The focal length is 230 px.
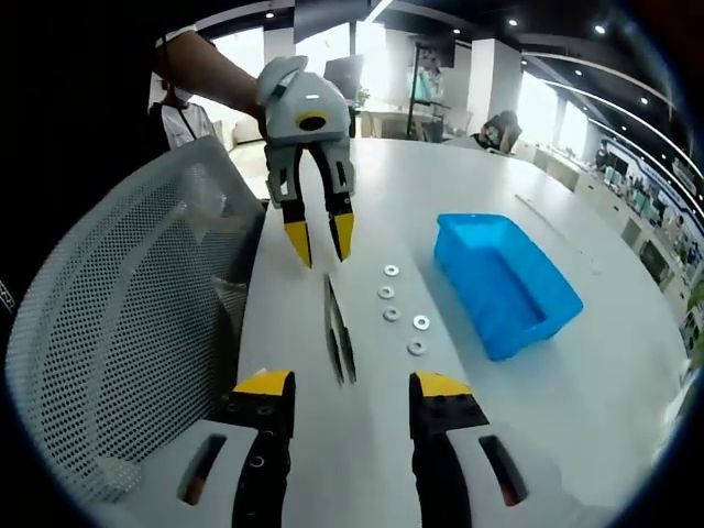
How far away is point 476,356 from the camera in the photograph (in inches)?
6.96

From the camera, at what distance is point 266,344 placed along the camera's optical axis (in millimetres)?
181

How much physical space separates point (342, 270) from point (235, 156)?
11.989 ft

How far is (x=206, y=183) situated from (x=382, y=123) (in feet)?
6.96

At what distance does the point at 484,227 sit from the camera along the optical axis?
262 mm

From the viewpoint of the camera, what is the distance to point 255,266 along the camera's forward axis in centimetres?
25.1

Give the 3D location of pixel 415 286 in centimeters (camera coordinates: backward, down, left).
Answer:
(-23.8, 1.9, -6.3)

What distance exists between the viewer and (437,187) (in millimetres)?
439

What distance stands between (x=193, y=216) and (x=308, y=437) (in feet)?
0.83

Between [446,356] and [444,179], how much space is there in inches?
16.99

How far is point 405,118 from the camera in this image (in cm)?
178.1

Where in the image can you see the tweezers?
(347,345)

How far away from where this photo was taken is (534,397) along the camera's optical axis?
0.14 m

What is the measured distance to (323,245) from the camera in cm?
28.3

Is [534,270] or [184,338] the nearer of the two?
[184,338]

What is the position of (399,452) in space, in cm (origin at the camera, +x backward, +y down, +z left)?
(-12.1, 12.7, -3.1)

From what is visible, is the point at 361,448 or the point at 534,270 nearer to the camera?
the point at 361,448

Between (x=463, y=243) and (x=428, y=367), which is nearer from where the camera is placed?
(x=428, y=367)
